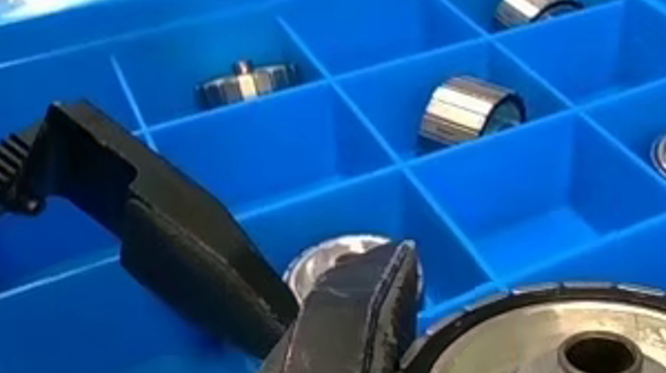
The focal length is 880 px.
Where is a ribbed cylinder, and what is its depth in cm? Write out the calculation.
Position in the image: (469, 112)
Endpoints: (422, 119), (515, 95)
Span in pixels = sqrt((515 - 422)^2 + (119 - 95)^2) = 96 px
Actual span: about 2.7 cm
Depth = focal length * actual span / span in pixels = 880 * 2.7 / 96 = 24.8 cm
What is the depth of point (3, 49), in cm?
25.3
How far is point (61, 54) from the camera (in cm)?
26.1
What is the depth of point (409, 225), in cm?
22.3
